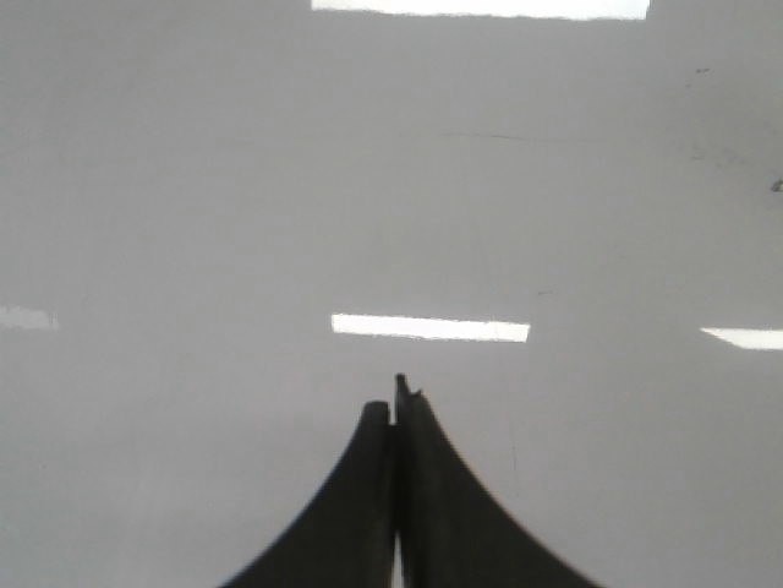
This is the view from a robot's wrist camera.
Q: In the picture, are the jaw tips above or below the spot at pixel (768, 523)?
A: Above.
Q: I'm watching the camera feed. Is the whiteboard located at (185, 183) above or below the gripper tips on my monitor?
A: Above.
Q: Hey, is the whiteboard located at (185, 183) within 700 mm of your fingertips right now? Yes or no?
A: Yes.
